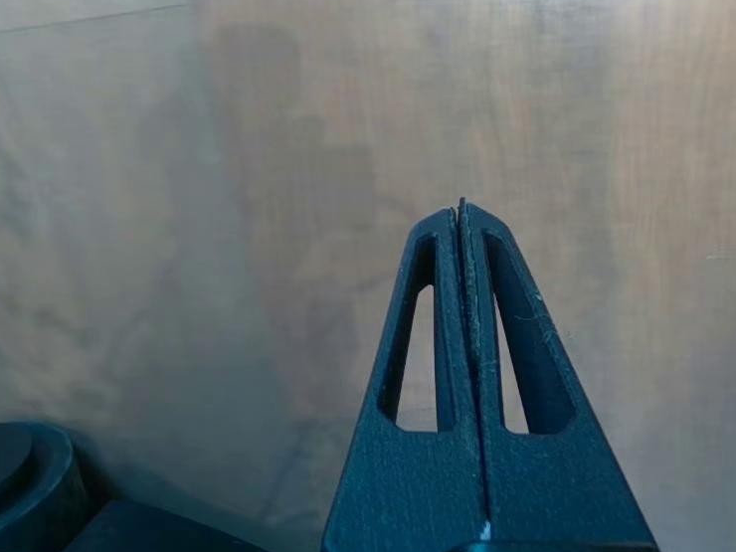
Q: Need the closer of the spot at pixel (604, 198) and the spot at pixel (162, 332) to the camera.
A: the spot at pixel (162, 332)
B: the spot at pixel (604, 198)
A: B
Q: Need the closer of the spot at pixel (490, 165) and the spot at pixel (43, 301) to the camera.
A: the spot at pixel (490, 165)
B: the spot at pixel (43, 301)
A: A
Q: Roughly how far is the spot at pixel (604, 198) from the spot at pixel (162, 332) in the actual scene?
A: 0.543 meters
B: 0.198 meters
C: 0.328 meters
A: C
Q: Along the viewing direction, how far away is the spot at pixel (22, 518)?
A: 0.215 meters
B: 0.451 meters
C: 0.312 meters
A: B
